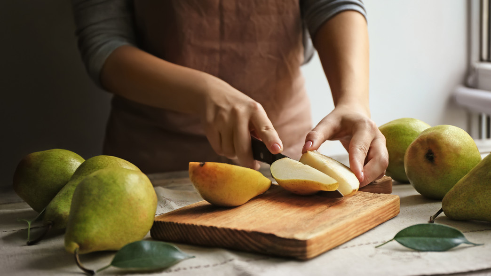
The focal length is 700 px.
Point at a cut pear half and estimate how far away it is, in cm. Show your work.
Position in the image: (301, 177)
Edges: (270, 168), (336, 188)
Size in the image = √((336 − 270)² + (188 − 168)²) = 69 px
Real size ≈ 7.1 cm
Distance = focal length × real size ÷ size in the image = 700 × 7.1 ÷ 69 = 72.0 cm
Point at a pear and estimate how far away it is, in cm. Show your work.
Position in the image: (67, 190)
Edges: (27, 241), (114, 156)
Size in the image = √((114 − 27)² + (241 − 156)²) = 122 px
Real size ≈ 12.0 cm
Distance = focal length × real size ÷ size in the image = 700 × 12.0 ÷ 122 = 68.9 cm
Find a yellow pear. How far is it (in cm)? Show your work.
Position in the image: (226, 183)
Edges: (189, 177), (267, 188)
Size in the image = √((267 − 189)² + (188 − 177)²) = 79 px
Real size ≈ 7.7 cm
Distance = focal length × real size ÷ size in the image = 700 × 7.7 ÷ 79 = 68.2 cm
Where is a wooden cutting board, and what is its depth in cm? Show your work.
Position in the image: (278, 222)
Edges: (150, 232), (398, 212)
Size in the image = √((398 − 150)² + (232 − 212)²) = 249 px
Real size ≈ 23.0 cm
Distance = focal length × real size ÷ size in the image = 700 × 23.0 ÷ 249 = 64.7 cm
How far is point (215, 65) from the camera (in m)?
1.08
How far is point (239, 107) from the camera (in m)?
0.84
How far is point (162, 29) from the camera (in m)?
1.06
